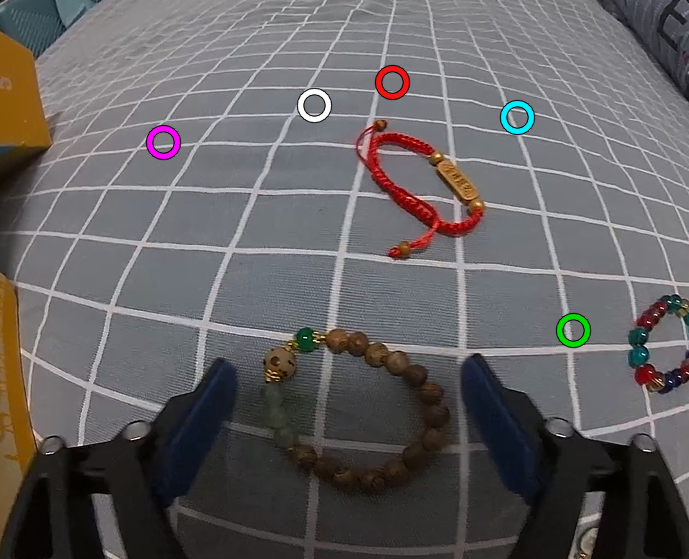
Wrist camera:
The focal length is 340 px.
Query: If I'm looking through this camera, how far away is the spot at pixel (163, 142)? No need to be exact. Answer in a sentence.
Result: Judging by eye, the spot at pixel (163, 142) is 187 millimeters from the camera.
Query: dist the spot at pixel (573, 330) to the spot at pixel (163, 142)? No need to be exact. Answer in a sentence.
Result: Between the spot at pixel (573, 330) and the spot at pixel (163, 142), the distance is 256 millimeters.
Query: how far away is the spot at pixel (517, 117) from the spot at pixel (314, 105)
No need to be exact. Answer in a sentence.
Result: The spot at pixel (314, 105) and the spot at pixel (517, 117) sit about 148 millimeters from each other.
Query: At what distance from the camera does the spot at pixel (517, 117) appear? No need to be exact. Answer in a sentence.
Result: The spot at pixel (517, 117) sits 203 millimeters from the camera.
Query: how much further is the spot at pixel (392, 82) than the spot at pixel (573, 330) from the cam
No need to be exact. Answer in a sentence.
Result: Along the viewing axis, the spot at pixel (392, 82) lies beyond the spot at pixel (573, 330) by 102 millimeters.
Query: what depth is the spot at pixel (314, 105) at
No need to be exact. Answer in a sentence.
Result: The z-distance from the camera to the spot at pixel (314, 105) is 203 millimeters.
